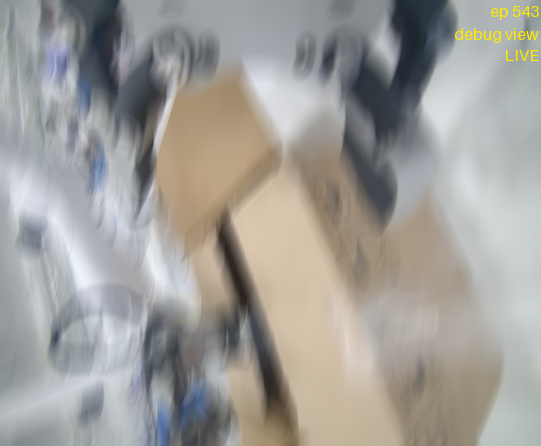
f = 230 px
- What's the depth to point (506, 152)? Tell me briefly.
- 18 centimetres, roughly.
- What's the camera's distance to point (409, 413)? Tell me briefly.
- 13 centimetres from the camera.
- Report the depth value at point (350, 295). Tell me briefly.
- Close to 13 centimetres.
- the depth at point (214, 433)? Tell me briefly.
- Estimated at 24 centimetres.
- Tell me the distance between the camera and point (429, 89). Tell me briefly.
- Roughly 21 centimetres from the viewpoint.
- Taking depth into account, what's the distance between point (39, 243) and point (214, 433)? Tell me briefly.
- Close to 201 centimetres.
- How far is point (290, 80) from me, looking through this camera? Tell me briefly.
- About 32 centimetres from the camera.
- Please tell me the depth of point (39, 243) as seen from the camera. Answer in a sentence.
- The depth is 146 centimetres.
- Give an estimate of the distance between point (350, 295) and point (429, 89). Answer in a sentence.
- The distance is about 21 centimetres.
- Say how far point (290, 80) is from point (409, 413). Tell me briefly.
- Straight line: 37 centimetres.
